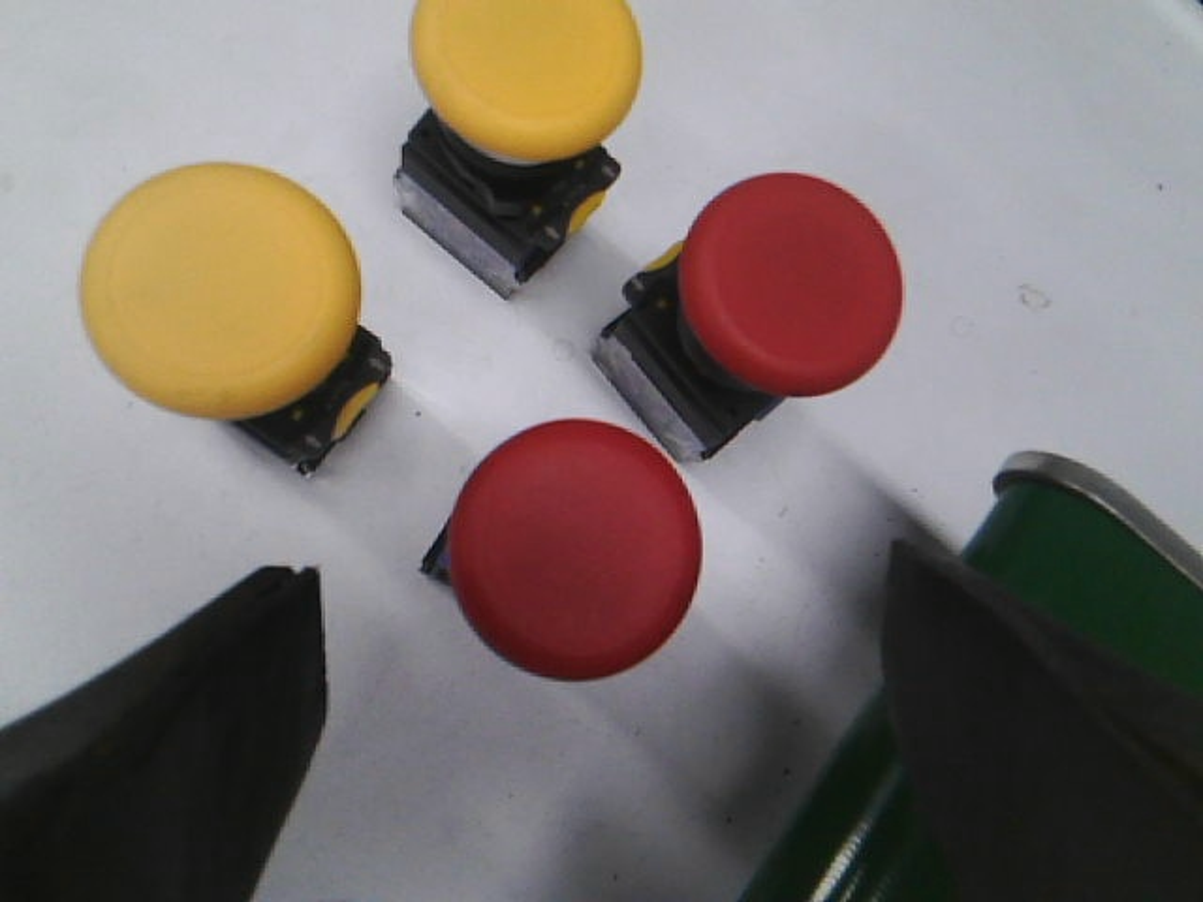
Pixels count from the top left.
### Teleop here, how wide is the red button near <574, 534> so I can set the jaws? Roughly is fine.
roughly 4 centimetres

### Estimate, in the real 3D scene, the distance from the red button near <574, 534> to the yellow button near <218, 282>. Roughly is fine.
roughly 6 centimetres

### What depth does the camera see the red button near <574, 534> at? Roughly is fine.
roughly 13 centimetres

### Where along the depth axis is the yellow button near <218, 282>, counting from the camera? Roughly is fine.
roughly 13 centimetres

